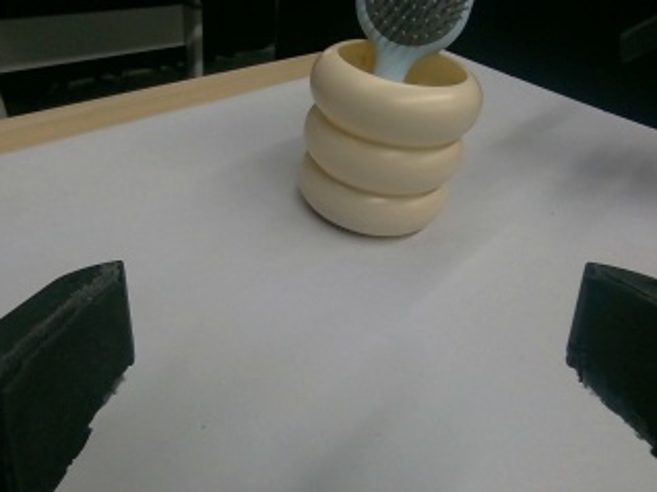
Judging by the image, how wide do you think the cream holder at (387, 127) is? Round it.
4 inches
